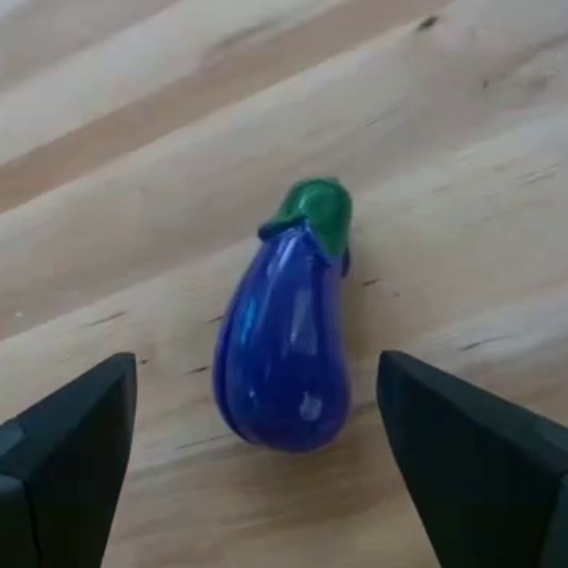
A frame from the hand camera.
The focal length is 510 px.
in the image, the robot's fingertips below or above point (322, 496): Above
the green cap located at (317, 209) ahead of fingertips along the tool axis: 37 mm
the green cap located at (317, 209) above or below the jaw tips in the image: Above
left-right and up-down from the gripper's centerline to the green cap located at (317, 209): Right: 17 mm; up: 28 mm
